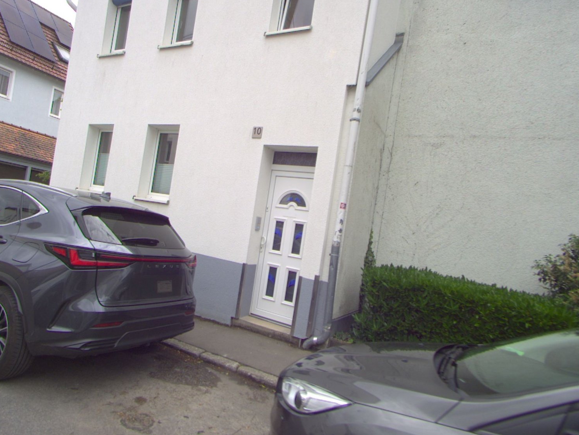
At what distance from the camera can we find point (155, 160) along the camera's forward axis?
6718 mm

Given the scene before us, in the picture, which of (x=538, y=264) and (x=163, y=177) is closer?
(x=538, y=264)

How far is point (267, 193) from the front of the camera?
223 inches

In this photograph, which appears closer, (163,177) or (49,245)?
(49,245)

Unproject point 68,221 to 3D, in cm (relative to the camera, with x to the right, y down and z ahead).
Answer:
(-183, 3, 307)

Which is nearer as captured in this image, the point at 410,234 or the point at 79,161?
the point at 410,234

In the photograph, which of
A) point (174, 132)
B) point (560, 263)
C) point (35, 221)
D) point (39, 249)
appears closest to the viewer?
point (39, 249)

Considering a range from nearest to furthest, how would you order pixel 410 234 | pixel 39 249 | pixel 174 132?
pixel 39 249 → pixel 410 234 → pixel 174 132

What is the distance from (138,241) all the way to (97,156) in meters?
5.03

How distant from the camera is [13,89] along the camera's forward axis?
17.6 meters

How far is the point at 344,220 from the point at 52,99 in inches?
800

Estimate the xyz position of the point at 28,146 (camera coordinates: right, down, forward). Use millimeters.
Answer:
(-9856, -2597, 13922)

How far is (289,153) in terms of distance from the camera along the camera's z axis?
556 centimetres

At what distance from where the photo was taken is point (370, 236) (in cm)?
592

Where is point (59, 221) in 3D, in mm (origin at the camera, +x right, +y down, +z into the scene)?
(-1946, 30, 3129)

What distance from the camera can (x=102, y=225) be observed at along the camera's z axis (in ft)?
10.4

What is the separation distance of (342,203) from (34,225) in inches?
130

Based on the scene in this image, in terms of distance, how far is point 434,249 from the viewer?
5635 millimetres

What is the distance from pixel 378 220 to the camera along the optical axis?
601cm

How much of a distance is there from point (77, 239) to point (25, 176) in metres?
16.6

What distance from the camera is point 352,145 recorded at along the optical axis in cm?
488

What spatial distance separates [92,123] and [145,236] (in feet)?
15.8

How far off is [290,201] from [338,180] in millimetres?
863
